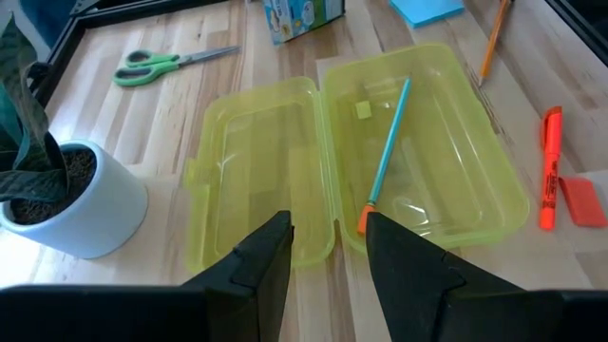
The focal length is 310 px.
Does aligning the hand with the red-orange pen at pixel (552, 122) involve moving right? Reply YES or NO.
YES
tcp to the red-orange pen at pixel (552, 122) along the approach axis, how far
20.1 cm
